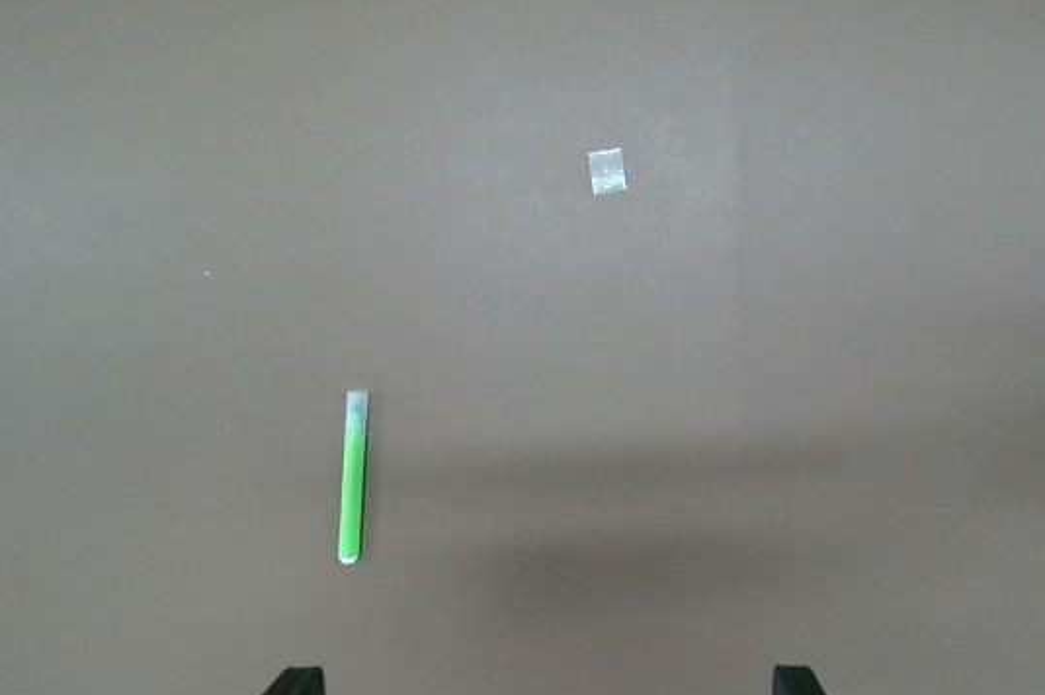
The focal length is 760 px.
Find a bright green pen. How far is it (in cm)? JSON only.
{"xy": [360, 399], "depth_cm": 56.3}
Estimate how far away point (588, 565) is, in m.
0.579
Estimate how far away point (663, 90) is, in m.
0.523
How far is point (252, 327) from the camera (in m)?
0.560
